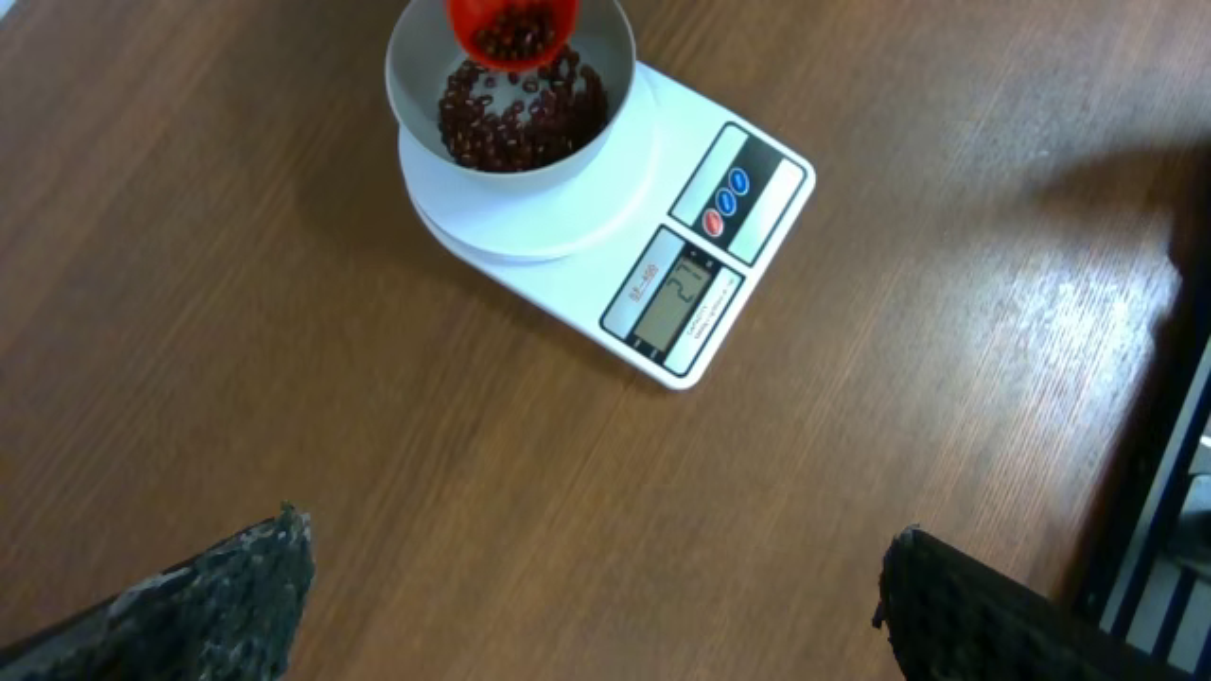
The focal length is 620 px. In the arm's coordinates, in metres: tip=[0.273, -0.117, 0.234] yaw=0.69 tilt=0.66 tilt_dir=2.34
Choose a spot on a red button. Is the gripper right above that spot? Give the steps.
Red button: at (712, 220)
Spot straight below the gripper: (633, 495)
Offset right in the picture ≈ 0.045 m
Offset up in the picture ≈ 0.150 m
Picture right, in the arm's axes = (cos(yaw), sin(yaw)) = (cos(0.69), sin(0.69)) = (0.771, 0.637)
Picture up, in the arm's axes = (-sin(yaw), cos(yaw)) = (-0.637, 0.771)
Move = offset right · picture right + offset up · picture up = 0.045 · (0.771, 0.637) + 0.150 · (-0.637, 0.771) = (-0.061, 0.144) m
Target = tip + move = (0.273, -0.117) + (-0.061, 0.144) = (0.212, 0.027) m
Distance to move = √((-0.061)² + 0.144²) = 0.156 m
Lined up (within 0.02 m)? 0.156 ≥ 0.02, so no
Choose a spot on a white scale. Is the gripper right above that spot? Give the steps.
White scale: at (636, 246)
Spot straight below the gripper: (633, 495)
Offset right in the picture ≈ 0.002 m
Offset up in the picture ≈ 0.133 m
Picture right, in the arm's axes = (cos(yaw), sin(yaw)) = (cos(0.69), sin(0.69)) = (0.771, 0.637)
Picture up, in the arm's axes = (-sin(yaw), cos(yaw)) = (-0.637, 0.771)
Move = offset right · picture right + offset up · picture up = 0.002 · (0.771, 0.637) + 0.133 · (-0.637, 0.771) = (-0.083, 0.104) m
Target = tip + move = (0.273, -0.117) + (-0.083, 0.104) = (0.190, -0.013) m
Distance to move = √((-0.083)² + 0.104²) = 0.133 m
Lined up (within 0.02 m)? 0.133 ≥ 0.02, so no
